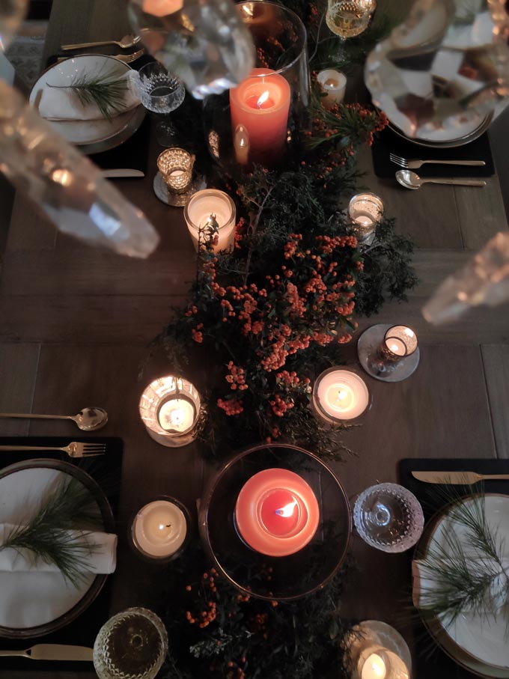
[request] Depth estimate for the folded napkin at (79, 111), please. Give it in m. Digits only.
[reply] 1.46
[request] What's the depth of the black placemat at (427, 153) in this frame, in m? Digits only.
[reply] 1.47
[request] How much deeper does the white dinner plate at (97, 127) sit in the image than the wax candle at (262, 113), in m? Digits only.
[reply] 0.25
[request] how far away is the spot at (171, 238) from the camera in this shot
Give it in m. Digits only.
[reply] 1.41
[request] Please tell me whether the silver spoon at (418, 182) or the spot at (430, 51) is farther from the camera.
[reply] silver spoon at (418, 182)
[request] So how far is the folded napkin at (79, 111) from the white dinner plate at (97, 127), in m? Digits only.
[reply] 0.05
[request] For the spot at (421, 73) and the spot at (376, 355), whose distance to the camera is larger?
[reply] spot at (376, 355)
[request] Estimate the true distance between the spot at (421, 73) and the silver spoon at (418, 182). Give it in m. Digits only.
[reply] 0.65
